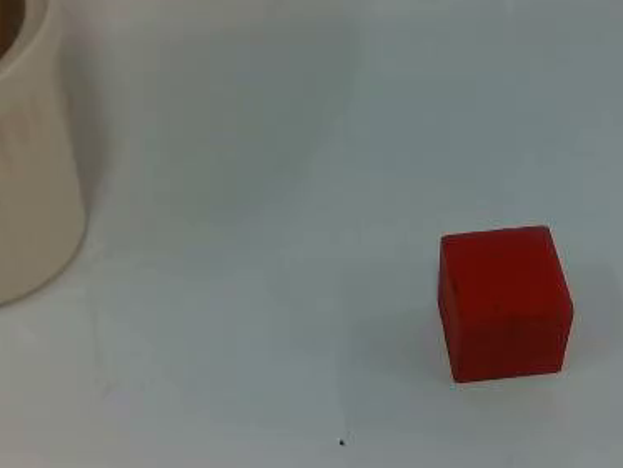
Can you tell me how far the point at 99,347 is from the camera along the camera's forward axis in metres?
0.485

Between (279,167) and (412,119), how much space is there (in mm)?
84

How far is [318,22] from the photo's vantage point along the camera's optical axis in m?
0.655

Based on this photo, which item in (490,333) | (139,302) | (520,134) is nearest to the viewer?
(490,333)

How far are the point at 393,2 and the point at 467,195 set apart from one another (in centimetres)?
18.2

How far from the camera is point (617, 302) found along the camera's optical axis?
482 mm

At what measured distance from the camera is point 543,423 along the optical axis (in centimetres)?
43.8

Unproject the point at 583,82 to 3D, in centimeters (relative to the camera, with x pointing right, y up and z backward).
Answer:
(16.0, 8.9, -59.8)

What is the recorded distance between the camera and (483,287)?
16.84 inches

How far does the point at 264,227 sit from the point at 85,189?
10.3cm

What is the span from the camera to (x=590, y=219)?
0.522 metres

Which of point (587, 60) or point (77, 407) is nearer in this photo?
point (77, 407)

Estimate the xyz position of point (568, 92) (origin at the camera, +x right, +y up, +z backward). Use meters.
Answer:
(0.150, 0.083, -0.593)

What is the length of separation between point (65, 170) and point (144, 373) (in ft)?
0.349

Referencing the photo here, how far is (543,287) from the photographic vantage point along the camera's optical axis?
1.392 feet

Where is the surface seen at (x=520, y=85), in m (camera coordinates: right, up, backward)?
(0.123, 0.087, -0.599)

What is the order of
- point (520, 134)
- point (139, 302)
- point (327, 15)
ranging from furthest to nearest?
1. point (327, 15)
2. point (520, 134)
3. point (139, 302)

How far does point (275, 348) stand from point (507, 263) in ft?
0.386

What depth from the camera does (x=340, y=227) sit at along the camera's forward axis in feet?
1.735

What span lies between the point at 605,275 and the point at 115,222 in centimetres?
25.4

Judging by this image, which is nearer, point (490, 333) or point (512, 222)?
point (490, 333)

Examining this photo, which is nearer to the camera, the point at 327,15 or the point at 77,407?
the point at 77,407

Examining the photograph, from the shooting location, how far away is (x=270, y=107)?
599mm
